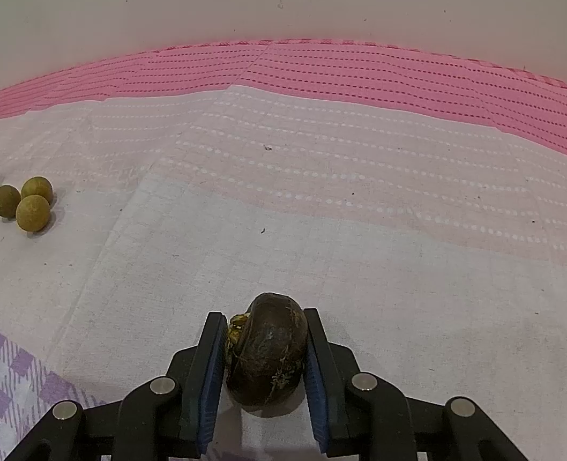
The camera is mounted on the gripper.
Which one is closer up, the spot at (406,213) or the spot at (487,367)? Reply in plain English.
Weighing the spot at (406,213) against the spot at (487,367) for camera distance, the nearer is the spot at (487,367).

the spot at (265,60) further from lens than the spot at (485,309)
yes

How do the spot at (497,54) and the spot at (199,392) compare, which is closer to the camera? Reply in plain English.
Weighing the spot at (497,54) against the spot at (199,392) for camera distance, the nearer is the spot at (199,392).

